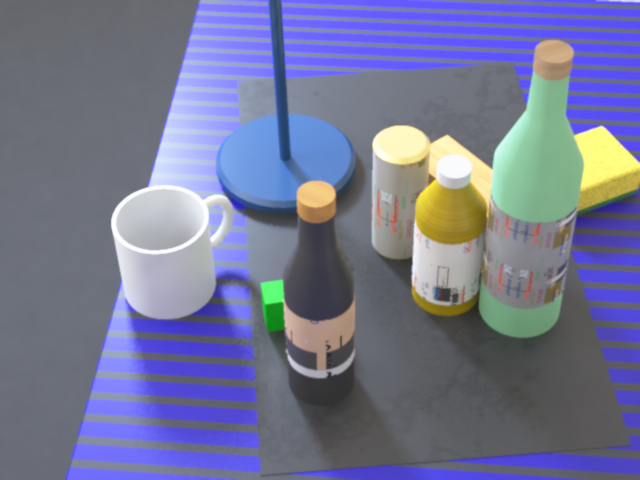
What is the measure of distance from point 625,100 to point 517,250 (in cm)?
39.7

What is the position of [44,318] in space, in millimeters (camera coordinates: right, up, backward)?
(-455, -130, -2105)

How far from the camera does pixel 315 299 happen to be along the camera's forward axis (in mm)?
1034

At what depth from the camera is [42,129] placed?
2.444m

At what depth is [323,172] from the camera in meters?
1.323

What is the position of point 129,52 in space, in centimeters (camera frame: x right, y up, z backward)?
(-39.0, 38.4, -260.9)

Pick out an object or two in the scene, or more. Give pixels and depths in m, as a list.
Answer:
- can (397, 188): 1.185 m

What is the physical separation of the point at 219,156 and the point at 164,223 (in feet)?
0.446

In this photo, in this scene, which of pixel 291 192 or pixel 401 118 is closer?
pixel 291 192

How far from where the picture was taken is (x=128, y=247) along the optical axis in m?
1.152

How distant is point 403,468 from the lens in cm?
108.7

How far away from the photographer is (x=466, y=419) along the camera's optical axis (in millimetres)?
1120

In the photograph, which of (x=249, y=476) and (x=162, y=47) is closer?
(x=249, y=476)

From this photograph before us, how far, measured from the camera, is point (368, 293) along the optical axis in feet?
4.027

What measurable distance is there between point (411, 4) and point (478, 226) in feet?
1.677

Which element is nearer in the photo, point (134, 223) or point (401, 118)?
point (134, 223)

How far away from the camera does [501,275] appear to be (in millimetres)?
1139

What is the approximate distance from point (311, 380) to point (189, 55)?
1.759 ft
